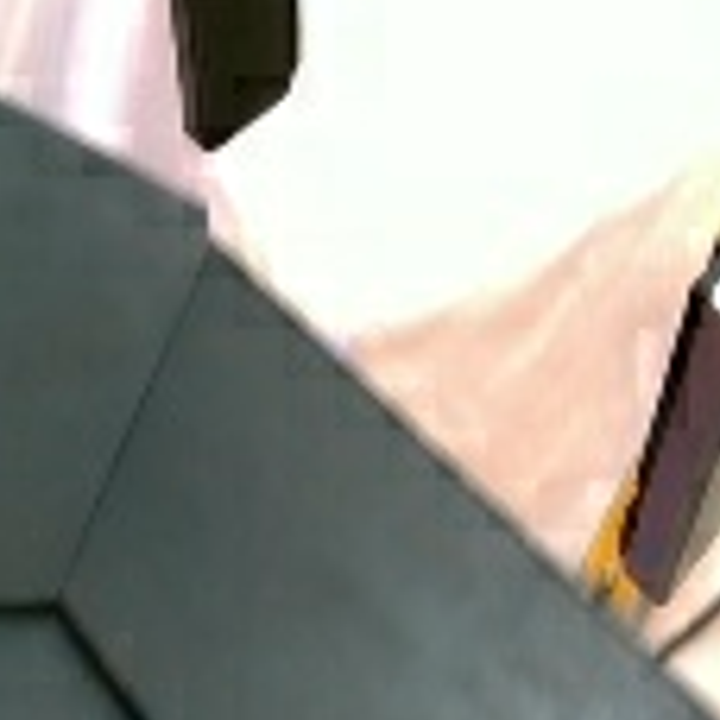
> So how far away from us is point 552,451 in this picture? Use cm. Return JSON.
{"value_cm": 62.7}
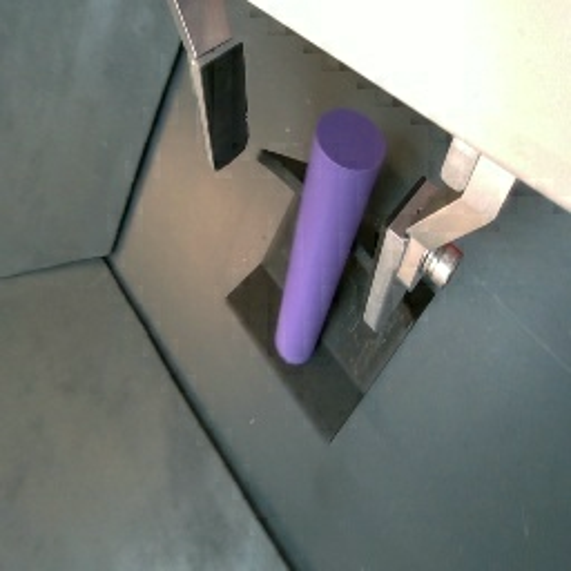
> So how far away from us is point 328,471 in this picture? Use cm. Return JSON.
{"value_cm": 29.7}
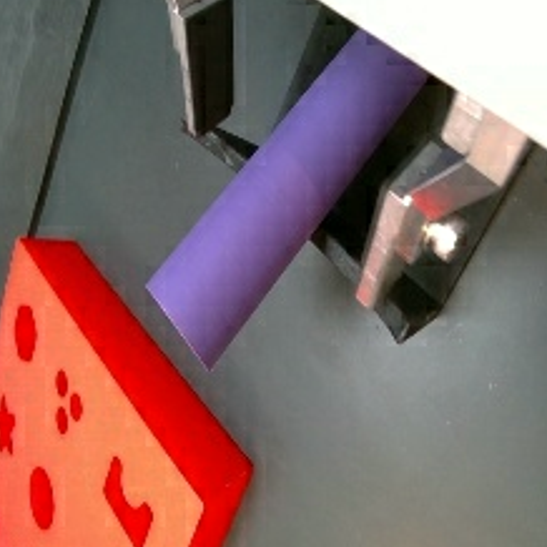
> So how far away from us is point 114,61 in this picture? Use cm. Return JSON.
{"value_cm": 31.8}
